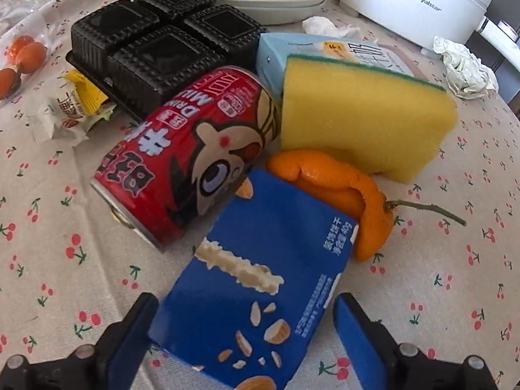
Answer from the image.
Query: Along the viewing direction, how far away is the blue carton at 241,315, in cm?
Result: 9.8 cm
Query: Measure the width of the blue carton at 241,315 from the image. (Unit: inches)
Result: 2.3 in
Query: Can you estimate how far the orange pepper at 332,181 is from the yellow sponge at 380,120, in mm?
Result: 37 mm
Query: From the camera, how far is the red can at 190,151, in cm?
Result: 9.5 cm
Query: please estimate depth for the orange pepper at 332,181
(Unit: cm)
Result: 11.6 cm
